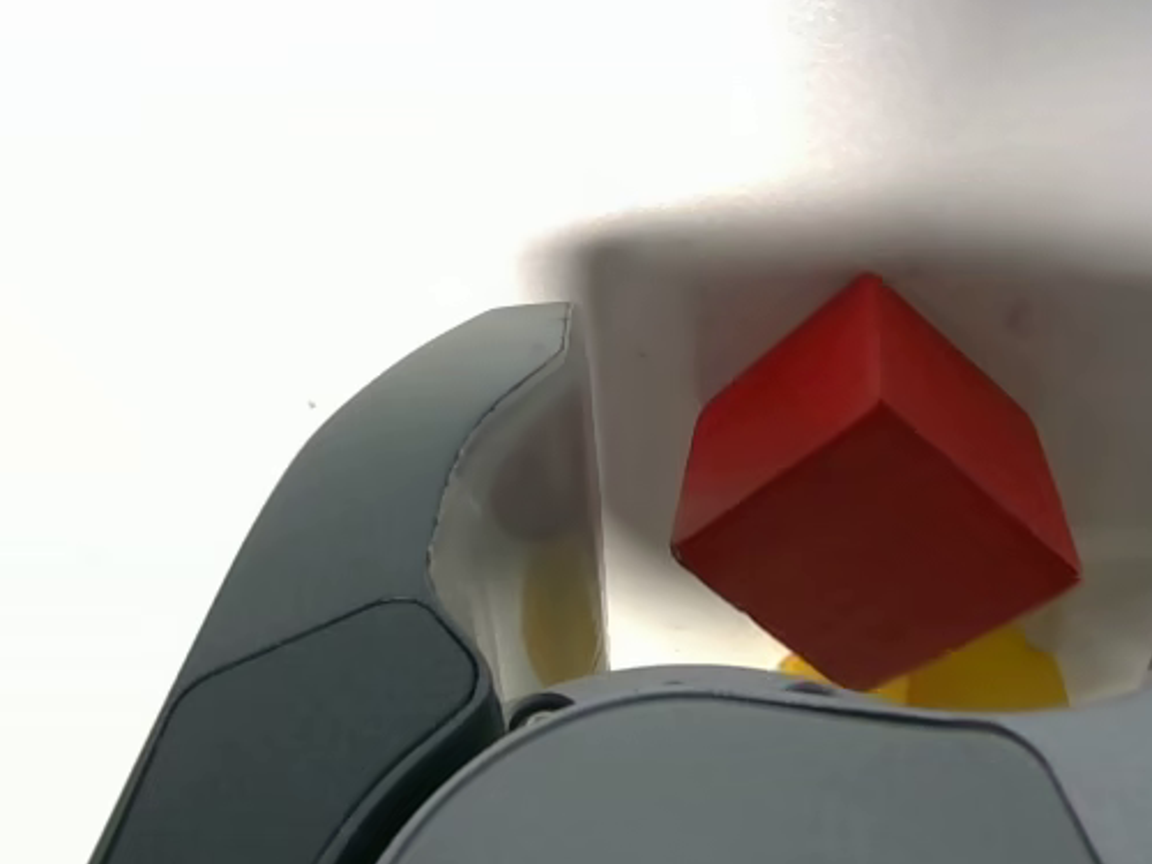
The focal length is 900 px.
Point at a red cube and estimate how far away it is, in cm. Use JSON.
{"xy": [872, 508], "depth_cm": 11.7}
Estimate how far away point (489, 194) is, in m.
0.15
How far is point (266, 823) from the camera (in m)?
0.06
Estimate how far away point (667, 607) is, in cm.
19.4
